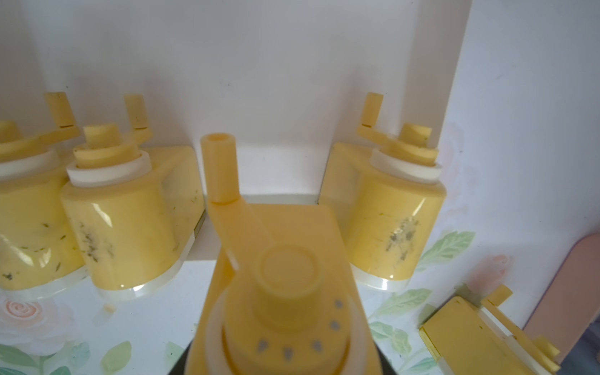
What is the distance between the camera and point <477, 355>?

around 9 in

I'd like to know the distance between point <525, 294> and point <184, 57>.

around 16 in

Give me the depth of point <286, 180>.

around 8 in

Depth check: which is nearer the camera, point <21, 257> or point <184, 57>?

point <21, 257>

